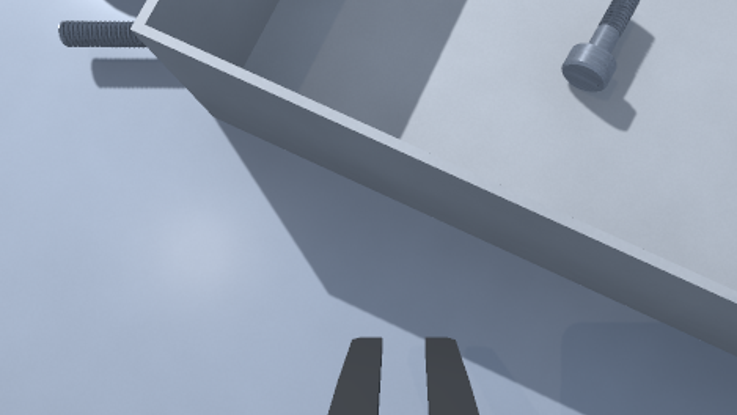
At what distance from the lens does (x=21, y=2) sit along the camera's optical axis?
19.6 centimetres

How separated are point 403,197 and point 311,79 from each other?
5.1 cm

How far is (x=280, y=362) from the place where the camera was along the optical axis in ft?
0.552

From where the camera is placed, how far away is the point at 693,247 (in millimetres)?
165

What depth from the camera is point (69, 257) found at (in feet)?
0.584

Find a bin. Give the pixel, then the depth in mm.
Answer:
[662,159], 170 mm

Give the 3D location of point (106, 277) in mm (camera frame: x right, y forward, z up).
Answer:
(-82, 176, -22)

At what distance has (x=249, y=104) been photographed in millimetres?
144

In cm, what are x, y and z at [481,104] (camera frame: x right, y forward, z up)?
(3.7, 17.7, 3.3)

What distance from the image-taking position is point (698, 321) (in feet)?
0.462

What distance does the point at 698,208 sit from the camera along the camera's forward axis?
16.7cm

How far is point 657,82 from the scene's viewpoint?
17.5cm
